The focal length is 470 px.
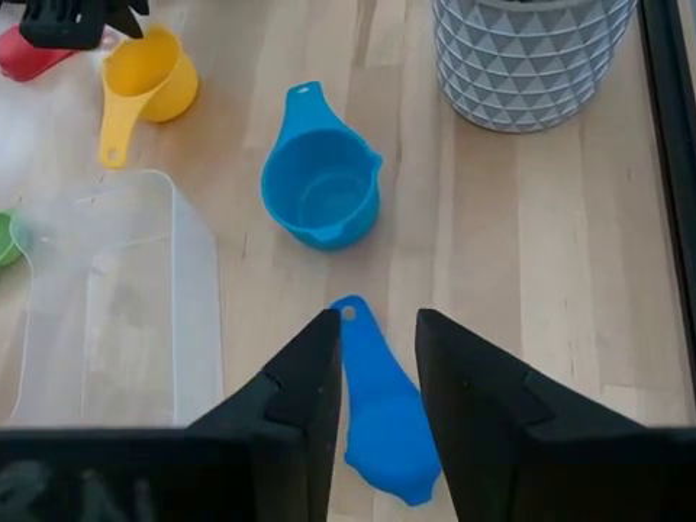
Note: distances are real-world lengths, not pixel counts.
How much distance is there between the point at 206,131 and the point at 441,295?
0.269 meters

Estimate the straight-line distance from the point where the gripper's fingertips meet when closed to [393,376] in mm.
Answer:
224

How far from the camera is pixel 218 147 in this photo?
1.410 ft

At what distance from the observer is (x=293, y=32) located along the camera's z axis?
1.507 ft

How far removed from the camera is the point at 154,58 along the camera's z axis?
0.434 m

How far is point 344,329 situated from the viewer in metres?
0.339

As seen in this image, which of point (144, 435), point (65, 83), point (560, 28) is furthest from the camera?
point (65, 83)

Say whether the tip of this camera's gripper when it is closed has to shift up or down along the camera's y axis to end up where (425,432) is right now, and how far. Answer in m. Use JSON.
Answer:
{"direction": "down", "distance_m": 0.085}

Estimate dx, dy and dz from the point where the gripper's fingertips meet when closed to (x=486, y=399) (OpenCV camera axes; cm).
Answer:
(1.3, 0.2, -4.2)

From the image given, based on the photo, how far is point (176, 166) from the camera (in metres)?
0.432

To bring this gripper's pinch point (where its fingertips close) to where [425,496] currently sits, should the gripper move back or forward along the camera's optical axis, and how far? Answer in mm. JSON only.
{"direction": "forward", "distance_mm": 177}

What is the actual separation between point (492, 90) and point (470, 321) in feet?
0.544

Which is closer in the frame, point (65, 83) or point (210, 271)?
point (210, 271)

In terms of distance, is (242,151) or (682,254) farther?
(242,151)

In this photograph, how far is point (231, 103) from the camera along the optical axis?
0.444 meters

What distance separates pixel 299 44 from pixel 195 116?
124 millimetres

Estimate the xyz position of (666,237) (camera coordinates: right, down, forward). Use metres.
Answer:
(0.219, -0.017, 0.327)

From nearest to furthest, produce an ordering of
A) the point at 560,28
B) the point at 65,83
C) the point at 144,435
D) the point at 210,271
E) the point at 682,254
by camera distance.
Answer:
the point at 144,435
the point at 560,28
the point at 682,254
the point at 210,271
the point at 65,83

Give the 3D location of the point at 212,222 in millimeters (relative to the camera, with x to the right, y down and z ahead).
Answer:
(-118, -33, 402)

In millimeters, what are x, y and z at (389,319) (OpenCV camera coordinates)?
(30, 43, 342)

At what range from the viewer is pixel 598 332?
0.313 metres

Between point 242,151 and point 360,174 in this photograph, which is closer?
point 360,174

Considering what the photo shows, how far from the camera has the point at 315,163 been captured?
36.1 centimetres

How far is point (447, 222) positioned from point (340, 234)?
0.293 feet

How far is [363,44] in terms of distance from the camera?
437 mm

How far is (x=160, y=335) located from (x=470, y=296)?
243 millimetres

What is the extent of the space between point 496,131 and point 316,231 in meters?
0.174
